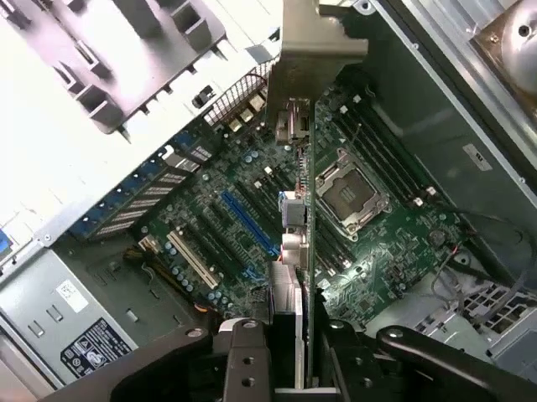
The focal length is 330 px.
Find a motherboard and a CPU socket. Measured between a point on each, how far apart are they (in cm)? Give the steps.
Motherboard: pixel (215, 230), depth ~ 40.8 cm
CPU socket: pixel (349, 197), depth ~ 40.9 cm
Gap across the image ~ 17.1 cm
Depth gap = 40.9 - 40.8 = 0.1 cm
Distance = sqrt(gap across the image**2 + depth gap**2) = sqrt(17.1**2 + 0.1**2) = 17.1 cm
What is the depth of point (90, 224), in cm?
30.1
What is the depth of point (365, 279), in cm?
41.4
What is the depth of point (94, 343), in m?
0.27
